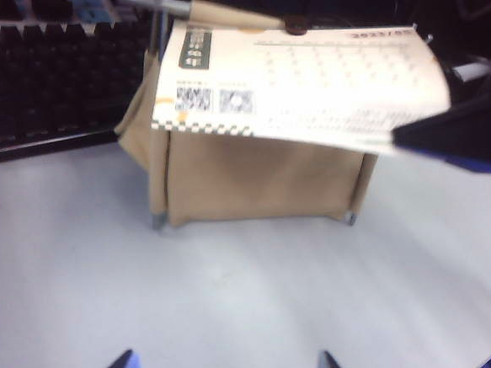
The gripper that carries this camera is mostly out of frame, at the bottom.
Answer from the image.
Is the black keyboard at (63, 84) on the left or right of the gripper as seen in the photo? left
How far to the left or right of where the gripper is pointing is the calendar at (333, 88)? 45 millimetres to the right
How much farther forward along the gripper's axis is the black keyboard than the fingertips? approximately 281 millimetres
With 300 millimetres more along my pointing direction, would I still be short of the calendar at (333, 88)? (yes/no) no
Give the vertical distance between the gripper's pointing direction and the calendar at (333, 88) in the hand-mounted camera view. 34 millimetres up
